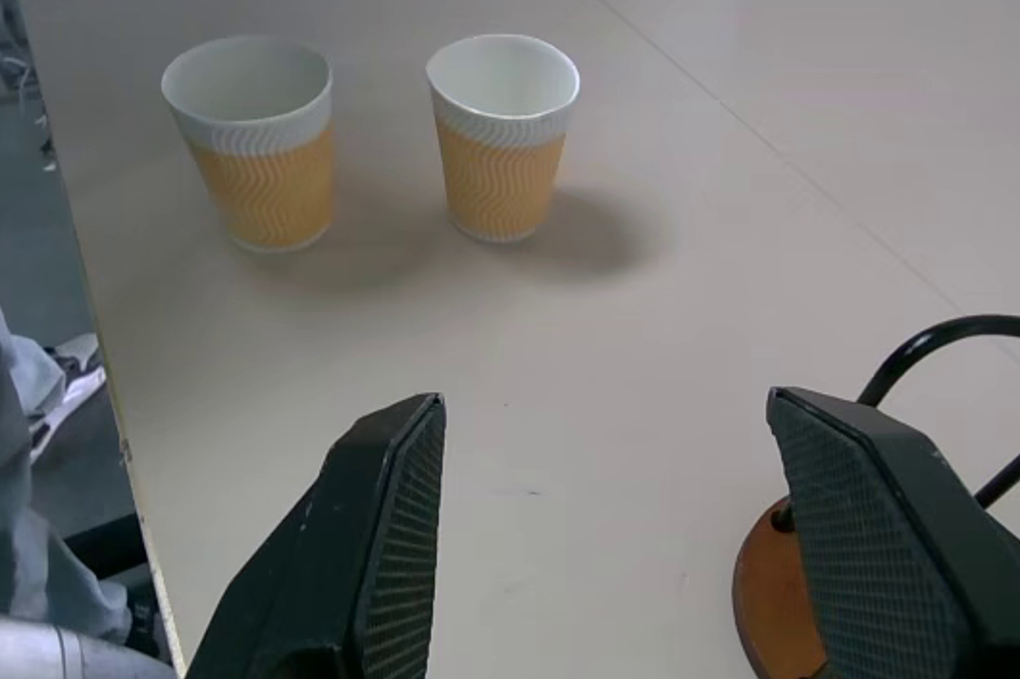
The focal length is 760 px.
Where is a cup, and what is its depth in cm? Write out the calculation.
Location: (247, 95)
Opposite edges: (247, 37), (247, 247)
Size in the image = 247 - 37 = 210 px
Actual size ≈ 10.0 cm
Distance = focal length · actual size / size in the image = 760 · 10.0 / 210 = 36.2 cm
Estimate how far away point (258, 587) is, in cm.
6.7
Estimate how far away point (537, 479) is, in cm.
30.6
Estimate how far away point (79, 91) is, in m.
0.45
